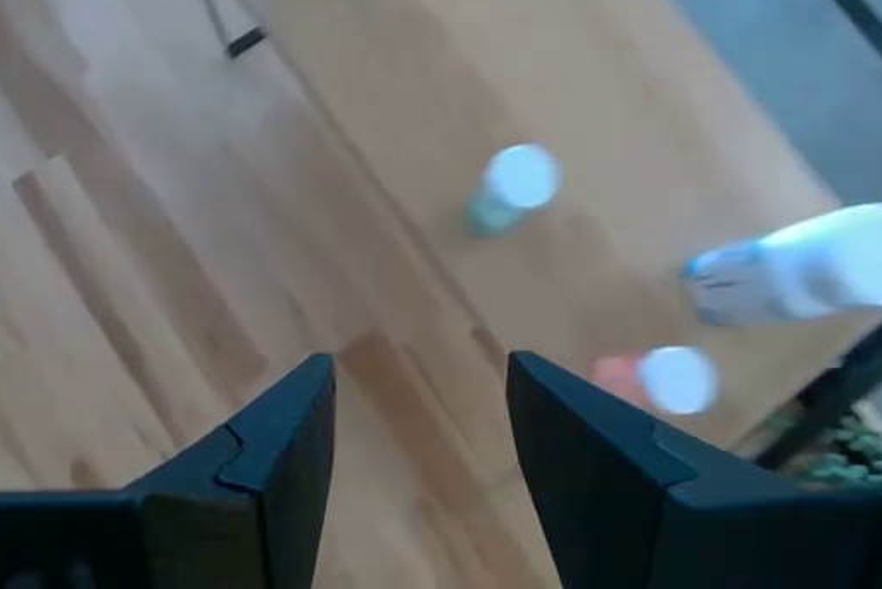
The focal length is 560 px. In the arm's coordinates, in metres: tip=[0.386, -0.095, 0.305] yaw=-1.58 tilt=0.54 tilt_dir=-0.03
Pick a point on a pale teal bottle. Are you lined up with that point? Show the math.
Pale teal bottle: pixel (522, 183)
Spot straight below the gripper: (387, 378)
Error right in the picture ≈ 0.048 m
Error up in the picture ≈ 0.076 m
Picture right, in the arm's axes = (cos(yaw), sin(yaw)) = (cos(-1.58), sin(-1.58)) = (-0.009, -1.000)
Picture up, in the arm's axes = (-sin(yaw), cos(yaw)) = (1.000, -0.009)
Move = error right * picture right + error up * picture up = 0.048 * (-0.009, -1.000) + 0.076 * (1.000, -0.009) = (0.076, -0.049) m
New position = tip + move = (0.386, -0.095) + (0.076, -0.049) = (0.462, -0.144) m
Length of the move = sqrt(0.076^2 + (-0.049)^2) = 0.090 m
Lined up (within 0.02 m)? 0.090 >= 0.02, so no
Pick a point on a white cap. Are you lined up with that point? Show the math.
White cap: pixel (679, 373)
Spot straight below the gripper: (387, 378)
Error right in the picture ≈ 0.108 m
Error up in the picture ≈ 0.001 m
Picture right, in the arm's axes = (cos(yaw), sin(yaw)) = (cos(-1.58), sin(-1.58)) = (-0.009, -1.000)
Picture up, in the arm's axes = (-sin(yaw), cos(yaw)) = (1.000, -0.009)
Move = error right * picture right + error up * picture up = 0.108 * (-0.009, -1.000) + 0.001 * (1.000, -0.009) = (0.000, -0.108) m
New position = tip + move = (0.386, -0.095) + (0.000, -0.108) = (0.386, -0.203) m
Length of the move = sqrt(0.000^2 + (-0.108)^2) = 0.108 m
Lined up (within 0.02 m)? 0.108 >= 0.02, so no
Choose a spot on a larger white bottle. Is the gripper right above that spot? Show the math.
Larger white bottle: pixel (832, 266)
Spot straight below the gripper: (387, 378)
Error right in the picture ≈ 0.159 m
Error up in the picture ≈ 0.040 m
Picture right, in the arm's axes = (cos(yaw), sin(yaw)) = (cos(-1.58), sin(-1.58)) = (-0.009, -1.000)
Picture up, in the arm's axes = (-sin(yaw), cos(yaw)) = (1.000, -0.009)
Move = error right * picture right + error up * picture up = 0.159 * (-0.009, -1.000) + 0.040 * (1.000, -0.009) = (0.039, -0.159) m
New position = tip + move = (0.386, -0.095) + (0.039, -0.159) = (0.425, -0.254) m
Length of the move = sqrt(0.039^2 + (-0.159)^2) = 0.164 m
Lined up (within 0.02 m)? 0.164 >= 0.02, so no
